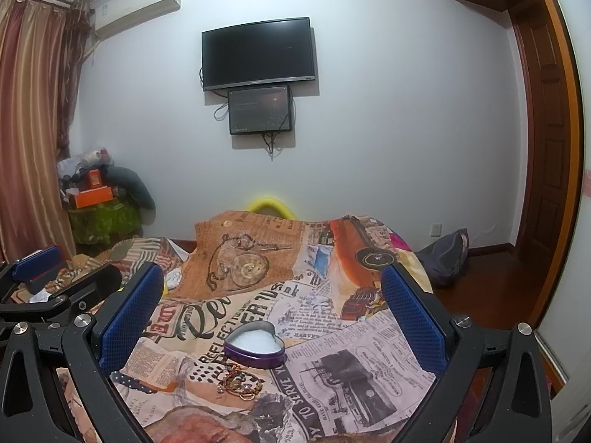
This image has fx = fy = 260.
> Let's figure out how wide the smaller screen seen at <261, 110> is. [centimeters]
38.4 centimeters.
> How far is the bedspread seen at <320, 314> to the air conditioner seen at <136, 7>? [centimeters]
225.6 centimeters.
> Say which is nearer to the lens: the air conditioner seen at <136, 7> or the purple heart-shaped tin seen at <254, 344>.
The purple heart-shaped tin.
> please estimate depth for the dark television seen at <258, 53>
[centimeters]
145.4 centimeters.
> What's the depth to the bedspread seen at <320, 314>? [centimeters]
48.2 centimeters.
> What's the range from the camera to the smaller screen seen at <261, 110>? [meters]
1.535 meters.
